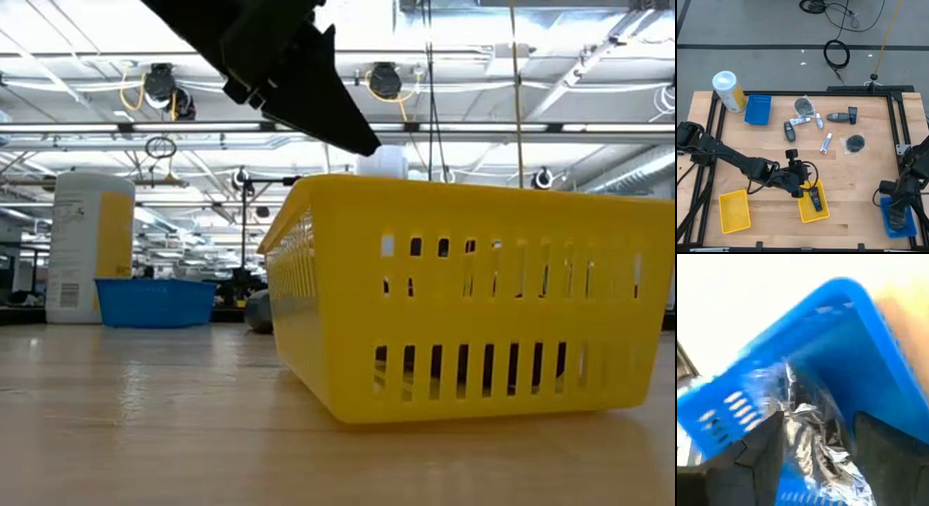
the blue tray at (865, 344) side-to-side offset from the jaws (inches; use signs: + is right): +1.2
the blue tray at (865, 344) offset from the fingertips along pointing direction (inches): 1.4
